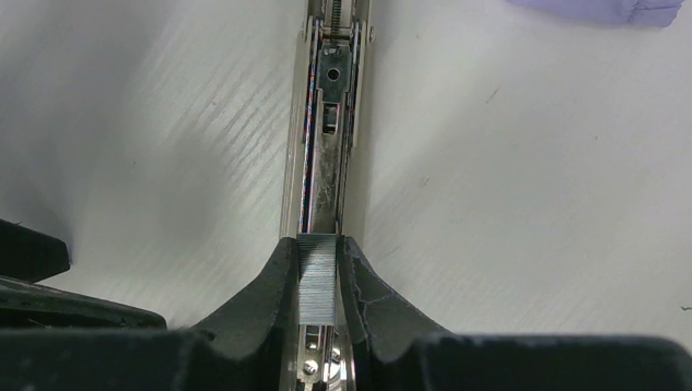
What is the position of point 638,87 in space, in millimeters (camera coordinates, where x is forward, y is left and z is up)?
(193, -117, 43)

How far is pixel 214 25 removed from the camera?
189mm

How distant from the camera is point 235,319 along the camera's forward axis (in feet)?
0.267

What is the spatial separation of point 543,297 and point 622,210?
48 mm

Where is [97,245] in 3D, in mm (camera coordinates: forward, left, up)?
(198, 107, -21)

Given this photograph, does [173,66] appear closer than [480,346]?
No

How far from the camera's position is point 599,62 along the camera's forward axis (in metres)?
0.192

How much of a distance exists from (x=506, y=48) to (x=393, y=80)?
0.154ft

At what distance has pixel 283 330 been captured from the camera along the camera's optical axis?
0.076 meters

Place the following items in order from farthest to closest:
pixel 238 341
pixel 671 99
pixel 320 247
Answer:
pixel 671 99 → pixel 320 247 → pixel 238 341

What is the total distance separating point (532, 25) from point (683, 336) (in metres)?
0.144

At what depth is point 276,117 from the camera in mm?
193

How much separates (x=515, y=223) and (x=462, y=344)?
175 mm

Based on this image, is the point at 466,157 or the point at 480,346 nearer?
the point at 480,346

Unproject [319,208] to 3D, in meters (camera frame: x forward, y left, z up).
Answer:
(0.174, 0.010, -0.005)

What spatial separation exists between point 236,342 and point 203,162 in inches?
5.45

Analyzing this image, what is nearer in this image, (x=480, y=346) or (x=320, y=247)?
(x=480, y=346)

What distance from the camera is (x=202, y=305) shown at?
201 millimetres

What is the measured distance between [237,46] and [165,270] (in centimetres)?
9.9

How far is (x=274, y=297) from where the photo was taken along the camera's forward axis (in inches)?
3.66

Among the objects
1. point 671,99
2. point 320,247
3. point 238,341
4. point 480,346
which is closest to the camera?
point 480,346

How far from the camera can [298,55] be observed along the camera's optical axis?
18.9 cm

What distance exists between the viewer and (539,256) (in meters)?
0.199
